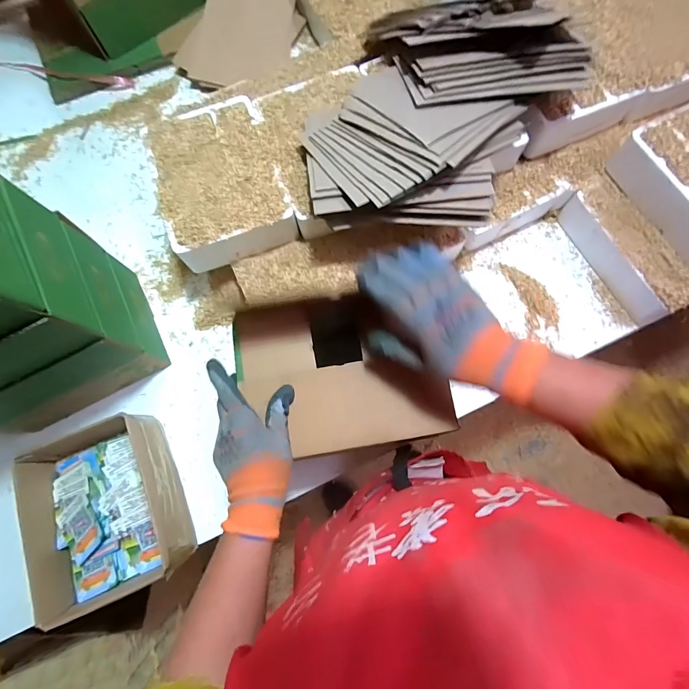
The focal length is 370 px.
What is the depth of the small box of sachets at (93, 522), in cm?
54.7
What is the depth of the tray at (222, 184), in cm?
59.7
